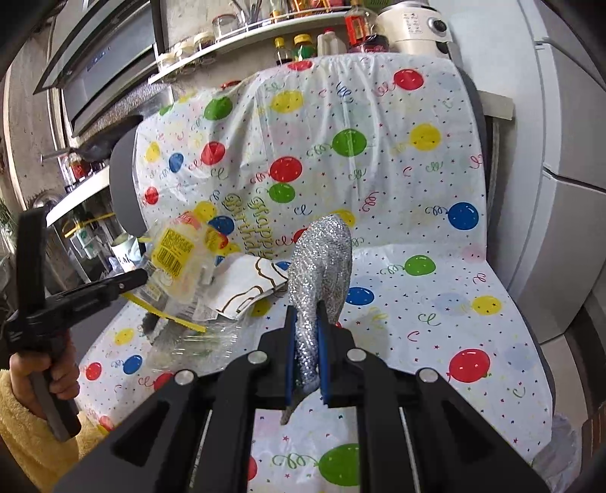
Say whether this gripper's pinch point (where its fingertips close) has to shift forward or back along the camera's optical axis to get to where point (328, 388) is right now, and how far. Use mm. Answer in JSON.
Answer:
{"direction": "back", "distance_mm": 68}

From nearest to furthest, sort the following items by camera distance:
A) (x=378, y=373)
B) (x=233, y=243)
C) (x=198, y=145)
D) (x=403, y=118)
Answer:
(x=378, y=373), (x=403, y=118), (x=198, y=145), (x=233, y=243)

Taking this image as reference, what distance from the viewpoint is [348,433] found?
16.2 centimetres

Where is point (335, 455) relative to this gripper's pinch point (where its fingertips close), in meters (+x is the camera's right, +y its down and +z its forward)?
(0.027, 0.135, 0.016)

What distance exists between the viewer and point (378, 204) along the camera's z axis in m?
0.35

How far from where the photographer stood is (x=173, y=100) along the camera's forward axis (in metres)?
0.72

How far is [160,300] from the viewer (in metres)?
0.24

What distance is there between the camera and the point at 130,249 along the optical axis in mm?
1005

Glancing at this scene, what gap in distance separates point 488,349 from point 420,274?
0.16m

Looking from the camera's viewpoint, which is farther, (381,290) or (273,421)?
(381,290)

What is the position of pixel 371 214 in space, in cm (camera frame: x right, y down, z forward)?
(11.1, -6.6, 36.0)

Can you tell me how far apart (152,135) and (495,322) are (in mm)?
670

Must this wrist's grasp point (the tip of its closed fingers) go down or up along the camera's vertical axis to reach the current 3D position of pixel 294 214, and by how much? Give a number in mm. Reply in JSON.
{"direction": "up", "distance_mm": 105}

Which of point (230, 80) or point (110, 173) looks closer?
point (110, 173)

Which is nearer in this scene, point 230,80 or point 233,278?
point 233,278

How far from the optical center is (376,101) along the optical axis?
0.934 ft

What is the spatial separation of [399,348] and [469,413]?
0.21 metres

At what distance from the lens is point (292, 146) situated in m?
0.33

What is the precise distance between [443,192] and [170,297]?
16.22 inches

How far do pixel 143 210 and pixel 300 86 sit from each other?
0.41 meters

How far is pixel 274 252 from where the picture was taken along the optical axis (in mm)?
425

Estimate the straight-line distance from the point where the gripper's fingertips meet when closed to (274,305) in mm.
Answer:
194

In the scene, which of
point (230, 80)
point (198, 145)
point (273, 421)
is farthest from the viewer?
point (230, 80)

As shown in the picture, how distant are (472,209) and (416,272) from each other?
14.0cm

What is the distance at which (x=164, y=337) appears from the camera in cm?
27.0

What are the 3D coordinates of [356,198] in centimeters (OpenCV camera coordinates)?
(8.5, -9.0, 35.2)

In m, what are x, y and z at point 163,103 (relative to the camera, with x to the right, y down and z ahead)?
(-0.604, -0.664, 0.723)
